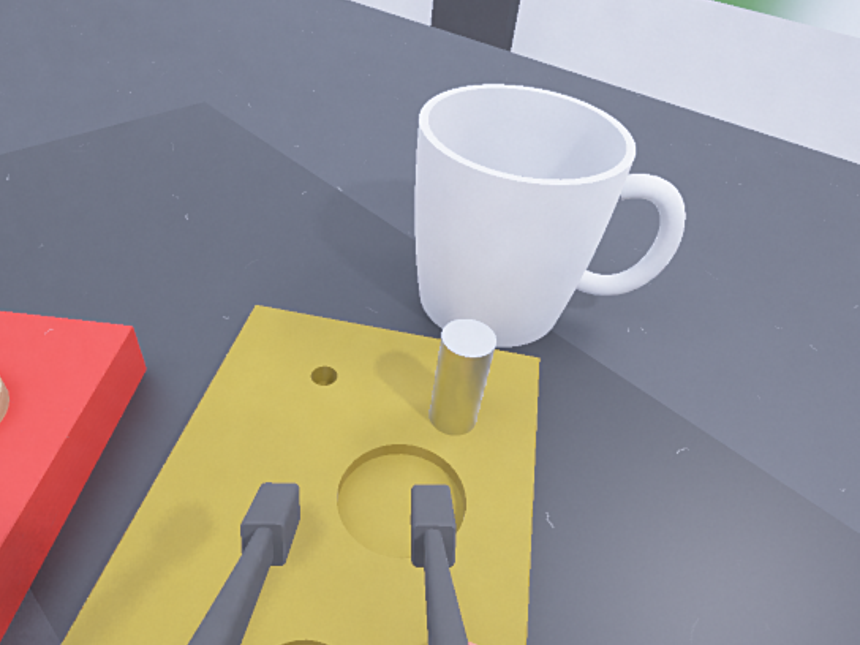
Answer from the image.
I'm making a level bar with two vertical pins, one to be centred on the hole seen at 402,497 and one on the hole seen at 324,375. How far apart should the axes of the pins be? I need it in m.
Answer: 0.063 m
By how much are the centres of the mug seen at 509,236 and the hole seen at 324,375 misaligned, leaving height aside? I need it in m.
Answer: 0.103 m
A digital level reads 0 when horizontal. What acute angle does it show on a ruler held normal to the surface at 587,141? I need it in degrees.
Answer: 2°
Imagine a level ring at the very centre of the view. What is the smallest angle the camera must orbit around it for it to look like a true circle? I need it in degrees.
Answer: 48°
